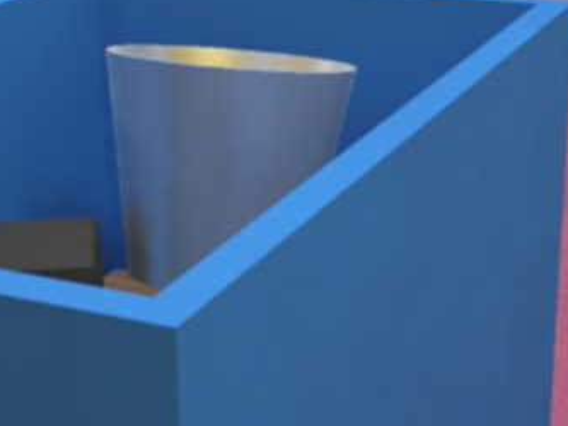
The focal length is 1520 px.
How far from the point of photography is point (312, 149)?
0.487 meters

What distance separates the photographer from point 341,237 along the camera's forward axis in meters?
0.357

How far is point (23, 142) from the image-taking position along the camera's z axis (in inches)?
22.53

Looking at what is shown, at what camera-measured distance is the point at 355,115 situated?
577mm

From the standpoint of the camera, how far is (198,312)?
291mm

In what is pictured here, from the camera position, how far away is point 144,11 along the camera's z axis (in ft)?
1.970

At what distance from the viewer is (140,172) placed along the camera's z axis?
1.600 feet
